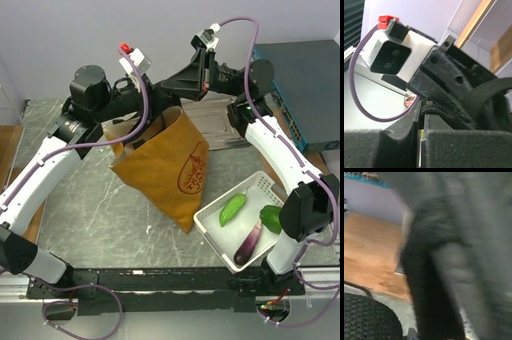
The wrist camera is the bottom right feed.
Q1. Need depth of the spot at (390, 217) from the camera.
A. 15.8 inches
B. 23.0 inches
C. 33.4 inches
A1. C. 33.4 inches

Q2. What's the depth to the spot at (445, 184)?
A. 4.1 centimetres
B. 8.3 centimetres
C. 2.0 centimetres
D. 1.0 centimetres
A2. B. 8.3 centimetres

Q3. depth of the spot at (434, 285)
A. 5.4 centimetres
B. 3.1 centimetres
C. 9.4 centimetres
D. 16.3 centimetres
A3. C. 9.4 centimetres

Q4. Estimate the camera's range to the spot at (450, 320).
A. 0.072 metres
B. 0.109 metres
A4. B. 0.109 metres

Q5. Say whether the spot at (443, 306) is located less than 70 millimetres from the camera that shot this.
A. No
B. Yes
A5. A. No

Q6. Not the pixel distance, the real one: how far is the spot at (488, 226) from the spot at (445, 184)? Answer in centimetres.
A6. 2.0 centimetres

